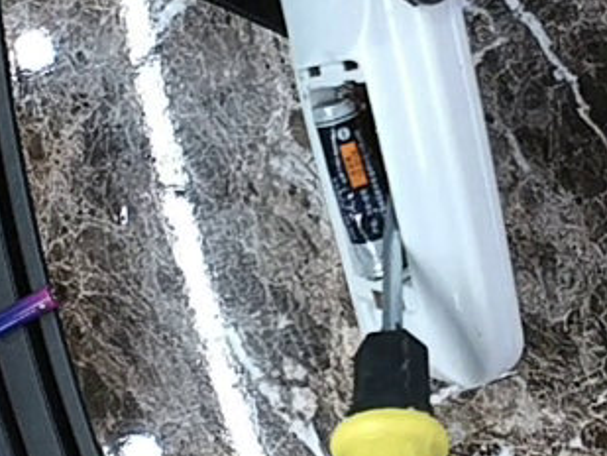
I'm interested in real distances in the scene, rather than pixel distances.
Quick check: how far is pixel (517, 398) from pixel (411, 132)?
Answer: About 16.6 cm
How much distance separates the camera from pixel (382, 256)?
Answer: About 14.5 cm
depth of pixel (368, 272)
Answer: About 15.8 cm
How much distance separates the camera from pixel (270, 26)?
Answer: About 16.1 cm
